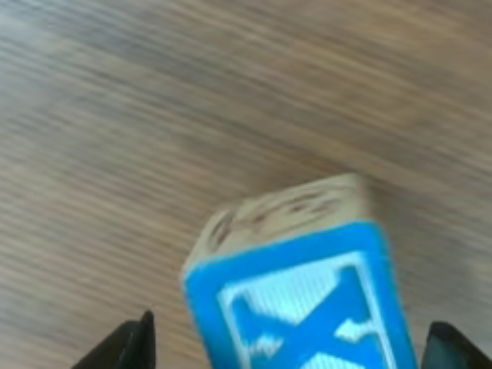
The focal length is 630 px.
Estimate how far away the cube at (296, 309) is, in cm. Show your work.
True size ~ 2.7 cm
Edges: (200, 335), (395, 283)
Size in the image = sqrt((395 - 200)**2 + (335 - 283)**2) = 202 px
Distance = focal length * true size / size in the image = 630 * 2.7 / 202 = 8.4 cm
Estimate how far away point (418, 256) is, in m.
0.122
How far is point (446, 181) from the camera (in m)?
0.120
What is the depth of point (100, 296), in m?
0.125
